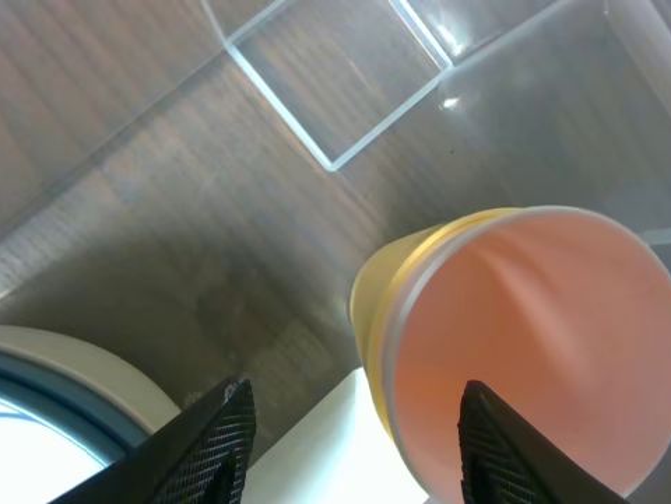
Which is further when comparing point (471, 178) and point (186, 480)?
point (471, 178)

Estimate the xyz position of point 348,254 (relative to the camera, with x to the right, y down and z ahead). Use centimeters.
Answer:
(0.6, 0.1, 20.6)

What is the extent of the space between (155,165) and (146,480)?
15.6 cm

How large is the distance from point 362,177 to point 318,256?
0.041m

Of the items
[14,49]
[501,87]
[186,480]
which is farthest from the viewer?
[501,87]

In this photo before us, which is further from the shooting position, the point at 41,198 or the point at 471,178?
the point at 471,178

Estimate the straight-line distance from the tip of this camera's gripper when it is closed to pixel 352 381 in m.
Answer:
0.114

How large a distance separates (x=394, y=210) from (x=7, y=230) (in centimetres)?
16.1

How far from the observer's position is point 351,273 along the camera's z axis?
0.207 meters

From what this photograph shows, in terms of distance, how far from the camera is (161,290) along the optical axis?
195 millimetres

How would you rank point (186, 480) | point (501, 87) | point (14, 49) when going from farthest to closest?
point (501, 87)
point (14, 49)
point (186, 480)

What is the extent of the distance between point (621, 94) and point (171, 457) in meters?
0.155

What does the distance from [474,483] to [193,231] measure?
0.148m

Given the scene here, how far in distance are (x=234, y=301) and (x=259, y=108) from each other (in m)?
0.085

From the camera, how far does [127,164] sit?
191 mm

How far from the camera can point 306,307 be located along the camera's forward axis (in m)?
0.204

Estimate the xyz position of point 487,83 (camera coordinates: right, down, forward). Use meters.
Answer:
(0.072, -0.080, 0.212)

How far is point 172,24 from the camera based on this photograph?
19.1cm

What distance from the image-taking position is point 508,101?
21.4 cm

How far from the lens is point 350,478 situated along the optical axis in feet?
0.682

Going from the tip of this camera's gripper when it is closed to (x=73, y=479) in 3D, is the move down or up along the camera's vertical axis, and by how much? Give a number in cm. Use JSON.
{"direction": "down", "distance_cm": 4.5}

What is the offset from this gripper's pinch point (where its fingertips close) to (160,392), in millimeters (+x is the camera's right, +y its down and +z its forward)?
(-66, 16, 70)

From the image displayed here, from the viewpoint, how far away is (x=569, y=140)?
0.220 m

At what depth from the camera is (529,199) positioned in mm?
218

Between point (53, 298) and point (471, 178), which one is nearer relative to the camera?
point (53, 298)

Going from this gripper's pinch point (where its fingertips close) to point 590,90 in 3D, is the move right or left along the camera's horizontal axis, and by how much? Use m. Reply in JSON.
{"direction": "right", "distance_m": 0.081}

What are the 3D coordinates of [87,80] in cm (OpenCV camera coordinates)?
(-10.2, -7.0, 18.8)
